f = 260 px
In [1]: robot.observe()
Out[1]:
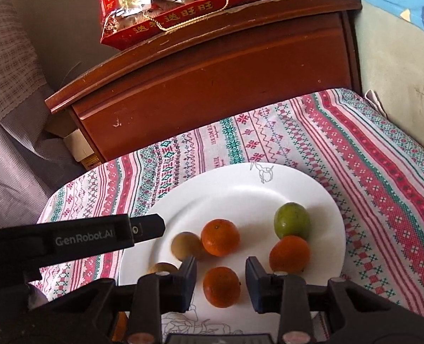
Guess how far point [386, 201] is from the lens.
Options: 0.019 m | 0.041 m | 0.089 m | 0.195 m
0.195 m
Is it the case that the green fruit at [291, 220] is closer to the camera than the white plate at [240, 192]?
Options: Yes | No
Yes
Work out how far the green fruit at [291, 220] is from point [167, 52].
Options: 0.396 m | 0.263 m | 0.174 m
0.263 m
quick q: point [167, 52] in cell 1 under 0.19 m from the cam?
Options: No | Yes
No
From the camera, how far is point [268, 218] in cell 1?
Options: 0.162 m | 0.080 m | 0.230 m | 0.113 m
0.230 m
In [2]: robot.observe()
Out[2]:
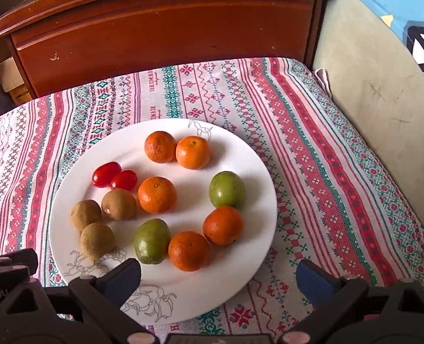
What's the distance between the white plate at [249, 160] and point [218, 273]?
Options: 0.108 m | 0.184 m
0.108 m
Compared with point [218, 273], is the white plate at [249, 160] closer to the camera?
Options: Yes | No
No
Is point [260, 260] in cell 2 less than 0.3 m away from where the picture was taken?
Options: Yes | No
Yes
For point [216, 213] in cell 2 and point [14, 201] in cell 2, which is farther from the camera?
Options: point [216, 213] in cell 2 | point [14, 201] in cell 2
point [14, 201] in cell 2
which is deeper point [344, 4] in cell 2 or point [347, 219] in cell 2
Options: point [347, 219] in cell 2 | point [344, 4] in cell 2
point [344, 4] in cell 2
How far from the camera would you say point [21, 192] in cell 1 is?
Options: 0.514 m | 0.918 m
0.514 m
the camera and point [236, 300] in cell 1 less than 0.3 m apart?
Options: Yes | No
Yes
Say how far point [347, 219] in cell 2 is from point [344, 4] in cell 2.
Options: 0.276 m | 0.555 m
0.276 m
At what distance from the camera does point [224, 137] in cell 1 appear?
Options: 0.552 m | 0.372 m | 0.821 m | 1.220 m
0.372 m
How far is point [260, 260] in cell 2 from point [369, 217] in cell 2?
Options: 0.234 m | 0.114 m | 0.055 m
0.114 m
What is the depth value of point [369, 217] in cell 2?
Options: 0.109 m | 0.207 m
0.207 m
